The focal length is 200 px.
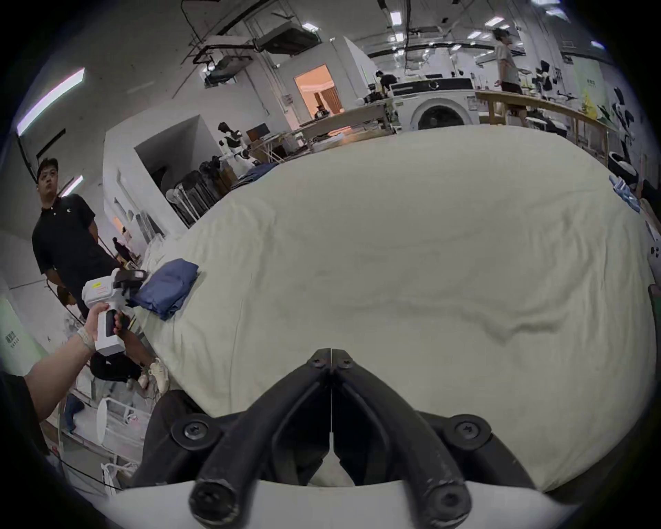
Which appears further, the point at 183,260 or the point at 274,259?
the point at 183,260

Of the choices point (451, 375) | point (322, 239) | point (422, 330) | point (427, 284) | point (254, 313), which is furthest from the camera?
point (322, 239)

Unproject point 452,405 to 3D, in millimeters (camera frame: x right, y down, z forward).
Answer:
(96, 111, 107)

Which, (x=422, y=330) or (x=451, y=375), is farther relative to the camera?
(x=422, y=330)

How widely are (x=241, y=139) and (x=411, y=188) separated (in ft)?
13.460

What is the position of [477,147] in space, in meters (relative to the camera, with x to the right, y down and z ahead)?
(0.447, -0.356, 0.412)

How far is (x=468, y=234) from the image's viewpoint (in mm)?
221

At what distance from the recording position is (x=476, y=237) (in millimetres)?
211

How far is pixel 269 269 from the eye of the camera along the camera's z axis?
322 mm

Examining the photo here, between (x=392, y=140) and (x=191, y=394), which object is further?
(x=392, y=140)

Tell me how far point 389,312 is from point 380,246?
0.105m

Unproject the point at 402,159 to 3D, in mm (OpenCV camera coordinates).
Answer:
(208, -303, 487)

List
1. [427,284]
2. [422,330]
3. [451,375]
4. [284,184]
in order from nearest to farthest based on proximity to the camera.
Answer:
[451,375] < [422,330] < [427,284] < [284,184]

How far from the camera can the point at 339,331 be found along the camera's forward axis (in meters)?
0.196

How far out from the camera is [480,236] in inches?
8.26

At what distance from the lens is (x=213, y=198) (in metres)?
4.328

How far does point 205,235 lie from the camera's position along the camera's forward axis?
62.8 centimetres

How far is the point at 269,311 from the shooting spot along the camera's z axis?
25.3 centimetres

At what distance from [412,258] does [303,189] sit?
1.411ft

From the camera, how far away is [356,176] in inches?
19.23

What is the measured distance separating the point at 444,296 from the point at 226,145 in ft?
13.489

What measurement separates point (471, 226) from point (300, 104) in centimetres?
685.3

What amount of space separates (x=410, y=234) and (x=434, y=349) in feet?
0.544
